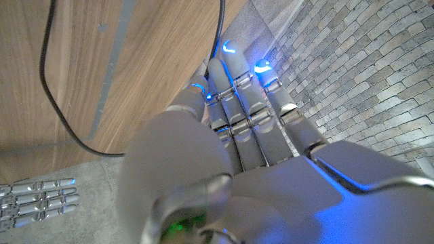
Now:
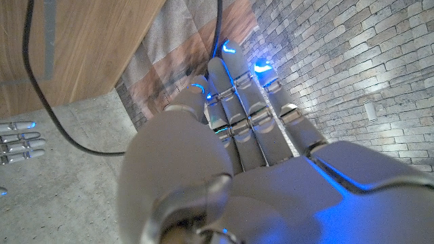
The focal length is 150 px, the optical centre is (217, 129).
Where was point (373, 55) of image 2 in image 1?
[410, 107]
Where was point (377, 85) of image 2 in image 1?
[426, 138]
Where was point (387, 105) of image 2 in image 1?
out of view
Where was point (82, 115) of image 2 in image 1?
[111, 169]
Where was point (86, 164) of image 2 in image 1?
[105, 221]
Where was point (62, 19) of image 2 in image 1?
[112, 93]
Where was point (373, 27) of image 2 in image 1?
[402, 82]
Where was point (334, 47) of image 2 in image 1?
[362, 102]
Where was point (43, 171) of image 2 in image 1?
[64, 228]
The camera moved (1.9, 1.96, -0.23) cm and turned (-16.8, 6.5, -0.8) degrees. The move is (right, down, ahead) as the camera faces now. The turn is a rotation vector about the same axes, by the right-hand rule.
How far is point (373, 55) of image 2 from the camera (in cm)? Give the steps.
Same point in image 1: (410, 107)
Lens distortion: small, but non-square pixels can throw off triangulation
Estimated depth ≈ 32.4 cm
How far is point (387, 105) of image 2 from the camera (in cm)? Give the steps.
Same point in image 1: out of view, so can't triangulate
Estimated depth ≈ 34.4 cm
